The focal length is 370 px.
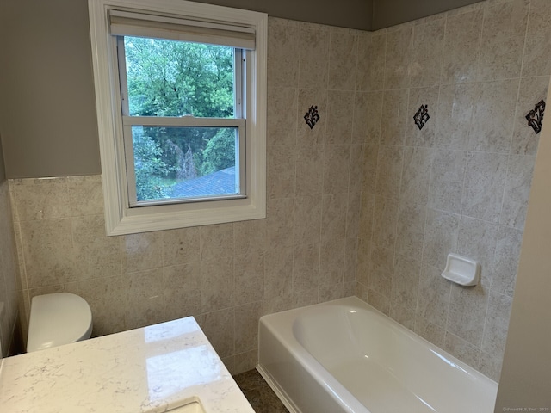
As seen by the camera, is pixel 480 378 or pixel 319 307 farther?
pixel 319 307

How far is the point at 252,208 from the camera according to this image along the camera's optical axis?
2.22 m

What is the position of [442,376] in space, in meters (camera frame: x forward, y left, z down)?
(2.03, -0.91, 0.93)

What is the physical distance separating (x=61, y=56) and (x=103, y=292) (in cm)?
114

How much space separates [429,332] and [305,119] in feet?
4.76

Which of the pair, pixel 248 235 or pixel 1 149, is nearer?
pixel 1 149

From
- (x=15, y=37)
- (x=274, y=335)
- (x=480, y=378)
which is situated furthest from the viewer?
(x=274, y=335)

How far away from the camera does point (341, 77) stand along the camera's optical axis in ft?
7.61

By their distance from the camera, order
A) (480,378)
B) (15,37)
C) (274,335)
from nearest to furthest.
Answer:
(15,37) < (480,378) < (274,335)

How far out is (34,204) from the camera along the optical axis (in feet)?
5.54

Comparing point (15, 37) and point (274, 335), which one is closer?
point (15, 37)

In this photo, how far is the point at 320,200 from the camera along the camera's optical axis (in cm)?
242

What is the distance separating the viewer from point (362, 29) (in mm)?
2324

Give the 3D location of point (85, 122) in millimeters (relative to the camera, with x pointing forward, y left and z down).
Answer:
(1725, 877, -388)

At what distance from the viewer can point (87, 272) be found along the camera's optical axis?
186 centimetres

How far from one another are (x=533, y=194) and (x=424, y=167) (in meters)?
1.14

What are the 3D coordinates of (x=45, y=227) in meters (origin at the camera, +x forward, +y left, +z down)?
(1.73, 1.07, 0.10)

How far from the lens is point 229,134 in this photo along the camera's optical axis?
7.04ft

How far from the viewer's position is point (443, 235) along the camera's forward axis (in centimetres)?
203

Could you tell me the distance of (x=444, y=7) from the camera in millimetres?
1888

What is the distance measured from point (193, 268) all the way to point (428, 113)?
61.6 inches

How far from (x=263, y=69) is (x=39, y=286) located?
1.58 metres

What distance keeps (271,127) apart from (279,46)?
0.45 m
